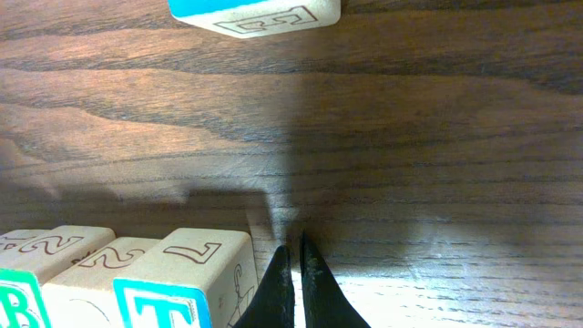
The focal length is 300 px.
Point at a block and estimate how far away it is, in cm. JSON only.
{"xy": [187, 287], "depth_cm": 7.6}
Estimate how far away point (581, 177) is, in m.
0.071
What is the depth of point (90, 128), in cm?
10.9
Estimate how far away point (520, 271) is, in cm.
8.0
